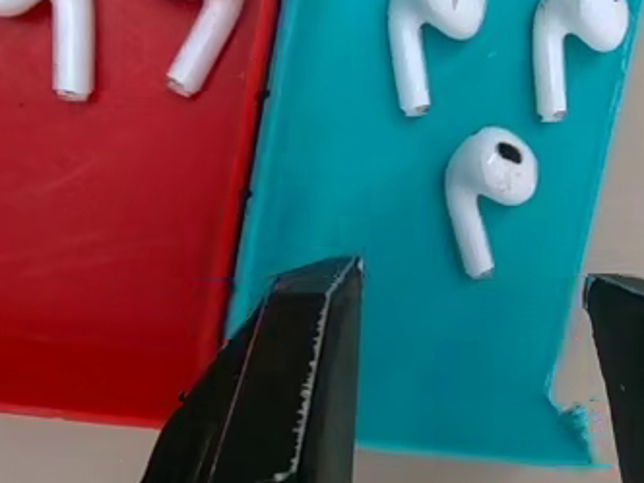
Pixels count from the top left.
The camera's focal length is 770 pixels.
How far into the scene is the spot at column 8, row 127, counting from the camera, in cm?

Estimated at 14.3 centimetres.

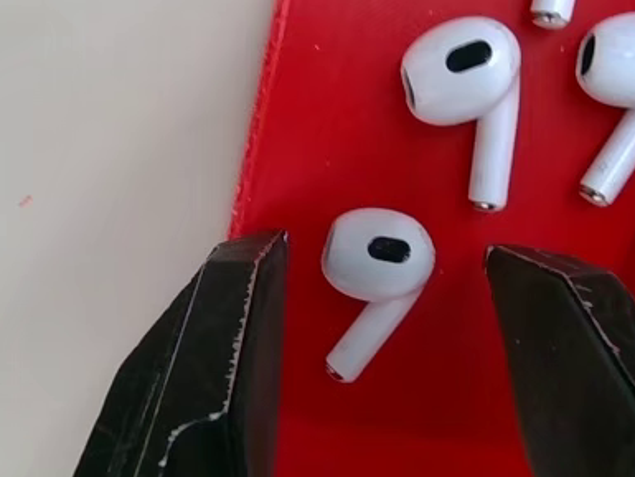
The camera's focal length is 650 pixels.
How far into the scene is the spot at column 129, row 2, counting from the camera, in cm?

Estimated at 10.1 centimetres.

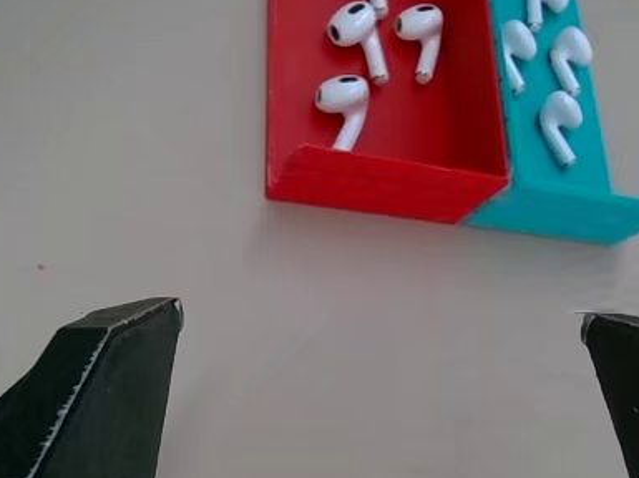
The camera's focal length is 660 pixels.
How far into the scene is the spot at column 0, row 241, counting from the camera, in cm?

Estimated at 18.3 centimetres.

